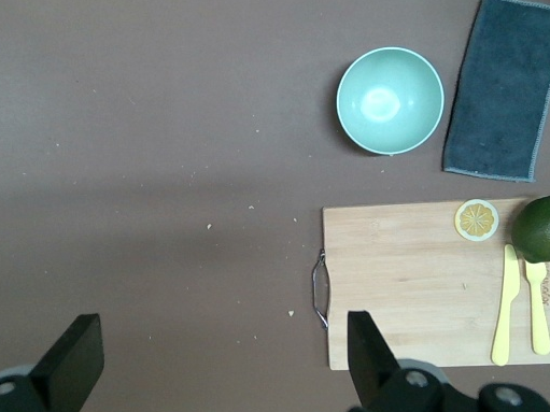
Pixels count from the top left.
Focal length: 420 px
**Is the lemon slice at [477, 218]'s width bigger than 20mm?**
yes

